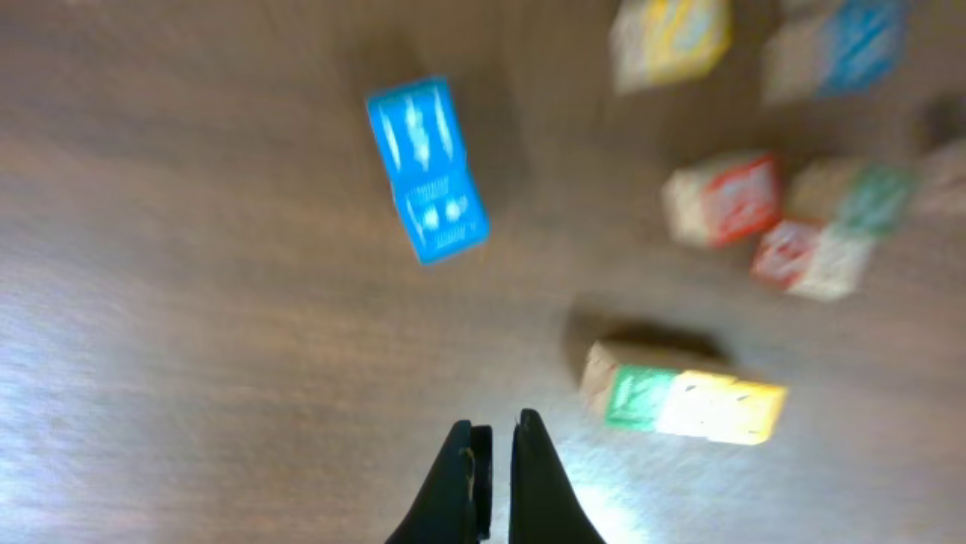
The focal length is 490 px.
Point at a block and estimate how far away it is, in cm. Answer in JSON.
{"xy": [417, 133], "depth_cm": 18.9}
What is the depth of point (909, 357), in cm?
30.0
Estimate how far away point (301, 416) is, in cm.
23.5
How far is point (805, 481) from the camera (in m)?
0.307
